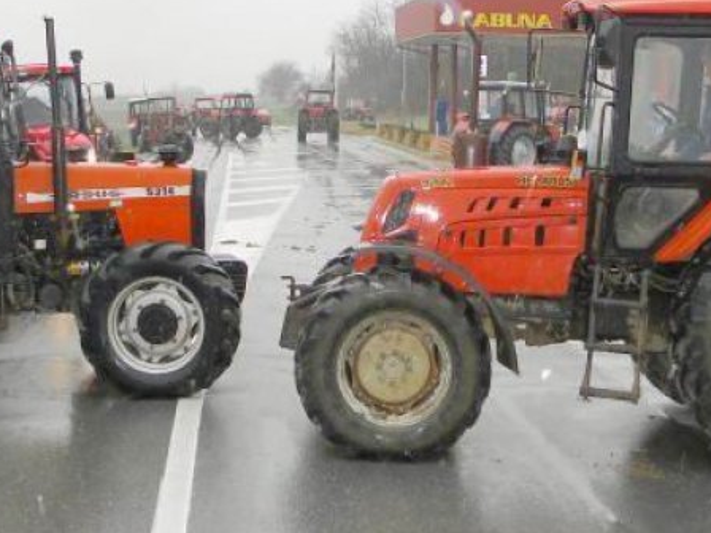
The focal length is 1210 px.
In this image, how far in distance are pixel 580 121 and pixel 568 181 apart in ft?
1.86

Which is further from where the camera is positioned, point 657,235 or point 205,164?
point 205,164

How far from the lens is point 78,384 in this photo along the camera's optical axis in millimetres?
7873

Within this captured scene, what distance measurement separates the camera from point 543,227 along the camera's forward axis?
6.32 m

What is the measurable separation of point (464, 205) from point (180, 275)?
1963 mm

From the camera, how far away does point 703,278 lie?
580 cm

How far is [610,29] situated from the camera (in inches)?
233

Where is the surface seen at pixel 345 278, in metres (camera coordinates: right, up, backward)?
(-0.05, -0.06, -6.15)

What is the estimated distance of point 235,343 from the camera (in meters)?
7.43

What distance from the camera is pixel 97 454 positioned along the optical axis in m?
6.31

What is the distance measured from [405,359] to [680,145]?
5.71 ft

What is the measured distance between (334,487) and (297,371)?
0.64 m

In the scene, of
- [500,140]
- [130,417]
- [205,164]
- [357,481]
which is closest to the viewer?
[357,481]

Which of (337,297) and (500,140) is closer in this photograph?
(337,297)

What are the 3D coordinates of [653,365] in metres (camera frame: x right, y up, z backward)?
(1.70, -0.57, -6.93)

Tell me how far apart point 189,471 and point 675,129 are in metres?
2.94

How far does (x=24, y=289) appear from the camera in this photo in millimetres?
7663

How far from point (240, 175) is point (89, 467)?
23.1m

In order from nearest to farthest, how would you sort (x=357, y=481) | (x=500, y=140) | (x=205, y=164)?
(x=357, y=481), (x=500, y=140), (x=205, y=164)

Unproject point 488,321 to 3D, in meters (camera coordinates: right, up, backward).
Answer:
(0.68, -0.28, -6.21)

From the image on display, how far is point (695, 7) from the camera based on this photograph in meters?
5.87

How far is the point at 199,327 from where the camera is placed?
7.43 meters
